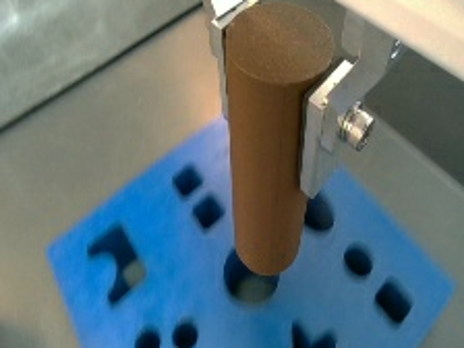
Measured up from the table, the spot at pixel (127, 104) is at 0.0 cm.
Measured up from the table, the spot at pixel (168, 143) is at 0.0 cm.
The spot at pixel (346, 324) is 5.1 cm above the table.
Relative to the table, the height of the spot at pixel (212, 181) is 5.0 cm.
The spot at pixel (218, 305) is 5.1 cm above the table.
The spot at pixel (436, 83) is 6.5 cm above the table.
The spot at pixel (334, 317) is 5.1 cm above the table.
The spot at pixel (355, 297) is 5.1 cm above the table.
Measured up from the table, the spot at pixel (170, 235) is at 5.1 cm.
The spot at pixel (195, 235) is 5.1 cm above the table.
